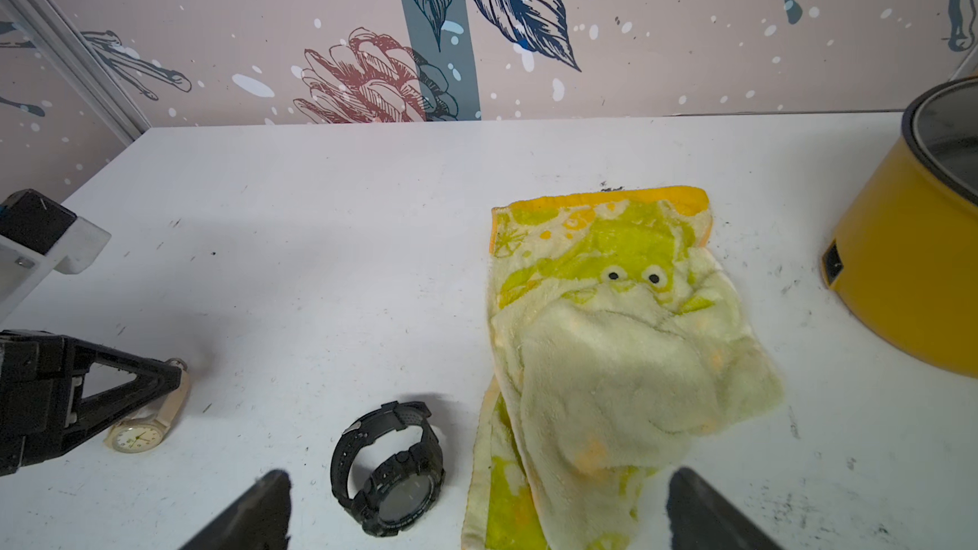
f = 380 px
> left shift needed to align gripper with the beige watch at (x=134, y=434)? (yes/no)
Yes.
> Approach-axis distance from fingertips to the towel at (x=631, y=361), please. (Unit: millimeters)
166 mm.
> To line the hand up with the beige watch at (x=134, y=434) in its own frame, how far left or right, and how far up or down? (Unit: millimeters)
273 mm to the left, 151 mm down.
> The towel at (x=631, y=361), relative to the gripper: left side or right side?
Right.
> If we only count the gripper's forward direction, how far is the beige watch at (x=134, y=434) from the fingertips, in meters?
0.148 m.
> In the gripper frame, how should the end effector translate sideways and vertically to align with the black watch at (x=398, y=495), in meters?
0.051 m to the left, 0.128 m down.
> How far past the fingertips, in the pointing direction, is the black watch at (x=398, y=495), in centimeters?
8.7 cm.
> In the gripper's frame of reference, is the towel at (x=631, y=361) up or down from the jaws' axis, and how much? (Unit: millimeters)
96 mm down.
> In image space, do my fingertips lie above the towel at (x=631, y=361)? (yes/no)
No.
